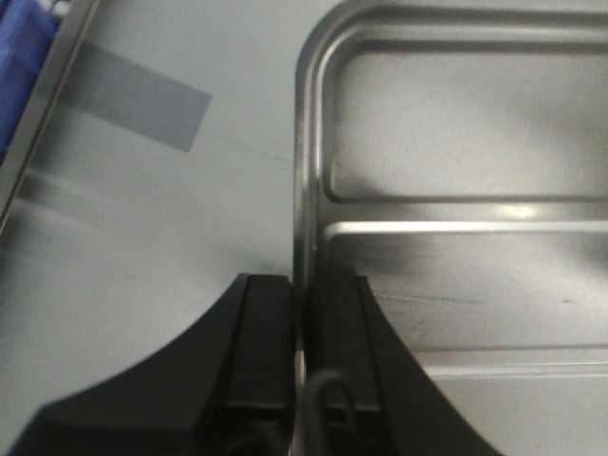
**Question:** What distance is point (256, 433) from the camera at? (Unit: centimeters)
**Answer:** 7.4

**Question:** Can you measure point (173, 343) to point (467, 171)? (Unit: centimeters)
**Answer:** 9.1

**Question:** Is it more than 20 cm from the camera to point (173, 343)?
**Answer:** no

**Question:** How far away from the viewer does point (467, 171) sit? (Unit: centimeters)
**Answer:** 13.0

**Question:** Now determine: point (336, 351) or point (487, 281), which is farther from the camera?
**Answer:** point (487, 281)

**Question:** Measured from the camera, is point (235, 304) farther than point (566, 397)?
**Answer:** no

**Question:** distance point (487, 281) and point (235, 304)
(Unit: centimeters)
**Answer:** 8.9

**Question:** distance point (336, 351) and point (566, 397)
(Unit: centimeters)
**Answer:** 10.6

